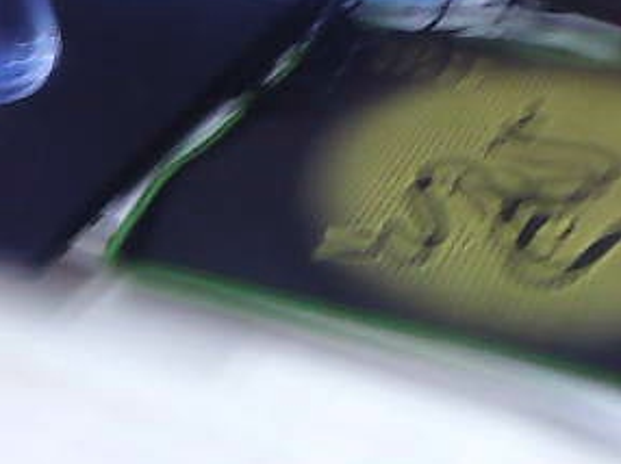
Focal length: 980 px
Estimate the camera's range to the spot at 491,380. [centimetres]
42.2cm

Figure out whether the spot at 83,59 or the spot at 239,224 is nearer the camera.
The spot at 239,224

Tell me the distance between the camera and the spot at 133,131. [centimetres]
43.9cm

